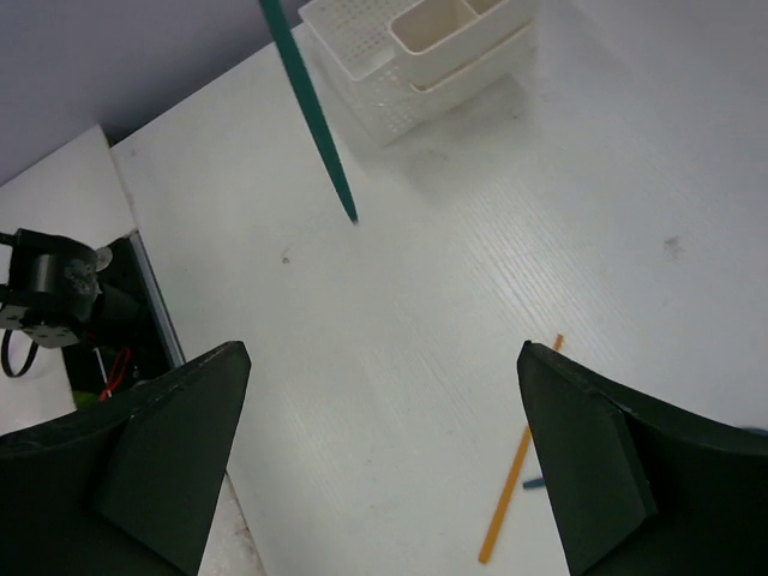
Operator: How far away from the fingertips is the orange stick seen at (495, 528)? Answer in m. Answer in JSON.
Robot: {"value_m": 0.280}
